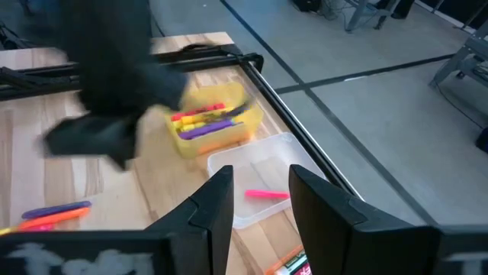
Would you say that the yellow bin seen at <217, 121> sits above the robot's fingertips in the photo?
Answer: yep
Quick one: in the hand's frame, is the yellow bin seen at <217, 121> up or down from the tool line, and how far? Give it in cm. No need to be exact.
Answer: down 11 centimeters
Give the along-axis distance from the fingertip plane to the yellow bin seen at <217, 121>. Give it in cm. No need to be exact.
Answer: 42 centimeters
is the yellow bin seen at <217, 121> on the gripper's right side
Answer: nope
